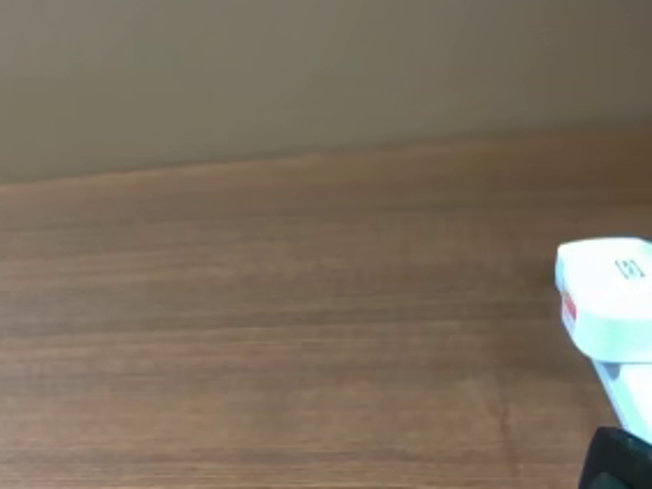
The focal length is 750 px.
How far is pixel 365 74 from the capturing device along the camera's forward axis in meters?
0.604

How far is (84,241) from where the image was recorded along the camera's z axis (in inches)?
20.87

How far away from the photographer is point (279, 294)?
45.6cm

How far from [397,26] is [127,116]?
9.14 inches

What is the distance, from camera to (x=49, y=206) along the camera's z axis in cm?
58.3

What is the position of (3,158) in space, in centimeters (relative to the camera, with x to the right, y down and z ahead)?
(-28.5, -7.6, 62.7)

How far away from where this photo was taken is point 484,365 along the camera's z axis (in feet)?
1.277

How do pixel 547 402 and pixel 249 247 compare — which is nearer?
pixel 547 402

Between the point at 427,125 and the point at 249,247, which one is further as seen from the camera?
the point at 427,125

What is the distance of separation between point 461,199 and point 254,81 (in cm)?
19.2

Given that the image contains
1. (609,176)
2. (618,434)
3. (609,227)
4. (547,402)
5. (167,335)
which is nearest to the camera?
(618,434)

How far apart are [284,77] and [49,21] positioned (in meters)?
0.196

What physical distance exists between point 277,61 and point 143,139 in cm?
13.3

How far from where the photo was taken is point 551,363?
1.267 feet

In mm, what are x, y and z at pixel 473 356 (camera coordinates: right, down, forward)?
(72, 55, 395)

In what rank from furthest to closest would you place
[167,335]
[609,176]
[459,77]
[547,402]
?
[459,77] → [609,176] → [167,335] → [547,402]

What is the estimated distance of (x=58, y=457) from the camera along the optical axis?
350 millimetres

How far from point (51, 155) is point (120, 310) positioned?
0.239 meters

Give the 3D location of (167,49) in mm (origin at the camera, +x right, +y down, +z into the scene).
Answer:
(-128, -157, 584)

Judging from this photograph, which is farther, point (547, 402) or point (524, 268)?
point (524, 268)

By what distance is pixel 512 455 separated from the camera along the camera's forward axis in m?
0.339

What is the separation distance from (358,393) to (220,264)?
154mm

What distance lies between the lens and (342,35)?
23.06 inches
